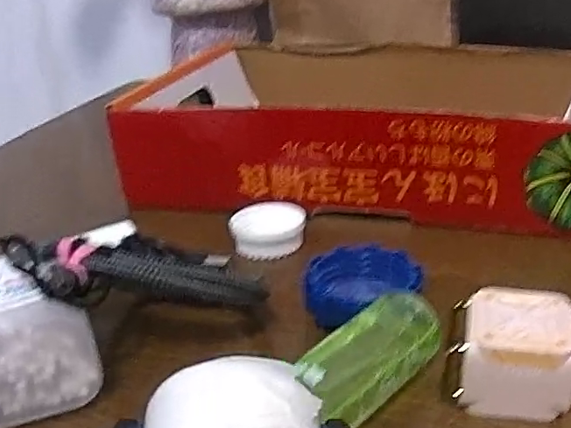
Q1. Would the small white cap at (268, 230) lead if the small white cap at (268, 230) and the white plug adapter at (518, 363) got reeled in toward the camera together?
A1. No

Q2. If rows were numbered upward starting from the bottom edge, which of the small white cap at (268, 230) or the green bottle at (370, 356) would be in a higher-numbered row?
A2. The small white cap

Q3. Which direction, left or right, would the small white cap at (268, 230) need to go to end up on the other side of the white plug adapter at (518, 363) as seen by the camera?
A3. Right

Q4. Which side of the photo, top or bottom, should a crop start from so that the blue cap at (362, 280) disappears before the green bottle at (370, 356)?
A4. Top

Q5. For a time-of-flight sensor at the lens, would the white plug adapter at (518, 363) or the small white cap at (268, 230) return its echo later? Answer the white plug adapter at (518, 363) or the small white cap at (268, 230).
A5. The small white cap

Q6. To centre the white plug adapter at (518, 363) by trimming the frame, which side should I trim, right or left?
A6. Left

